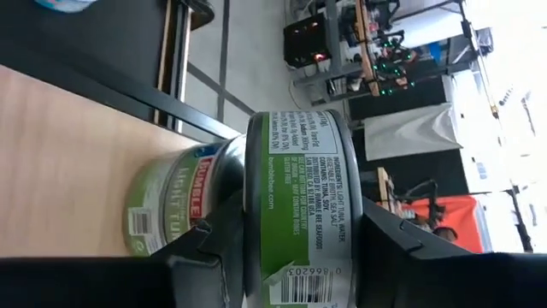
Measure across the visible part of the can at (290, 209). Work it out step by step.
Real size ≈ 3.4 cm
Opposite edges: (244, 209), (361, 209)
Size in the image = 361 − 244 = 117 px
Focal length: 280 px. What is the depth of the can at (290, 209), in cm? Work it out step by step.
Depth = focal length × real size ÷ size in the image = 280 × 3.4 ÷ 117 = 8.1 cm
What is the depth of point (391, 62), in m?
3.242
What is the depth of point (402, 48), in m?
3.383
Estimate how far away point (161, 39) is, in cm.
39.1
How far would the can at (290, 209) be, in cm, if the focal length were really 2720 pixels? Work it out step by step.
Depth = focal length × real size ÷ size in the image = 2720 × 3.4 ÷ 117 = 79.0 cm
